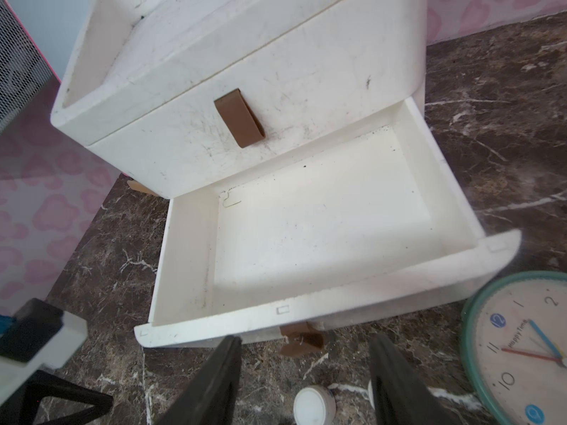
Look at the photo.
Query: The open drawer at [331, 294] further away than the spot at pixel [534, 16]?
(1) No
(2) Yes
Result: 1
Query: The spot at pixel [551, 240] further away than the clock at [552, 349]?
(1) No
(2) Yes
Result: 2
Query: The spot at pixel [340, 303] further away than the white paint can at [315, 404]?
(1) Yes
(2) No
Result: 2
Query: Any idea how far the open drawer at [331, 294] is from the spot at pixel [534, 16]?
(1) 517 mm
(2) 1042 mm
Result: 1
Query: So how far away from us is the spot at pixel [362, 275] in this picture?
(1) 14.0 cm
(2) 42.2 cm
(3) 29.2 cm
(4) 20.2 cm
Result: 4
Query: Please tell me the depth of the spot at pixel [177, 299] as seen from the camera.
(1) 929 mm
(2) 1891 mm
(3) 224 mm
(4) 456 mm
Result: 3
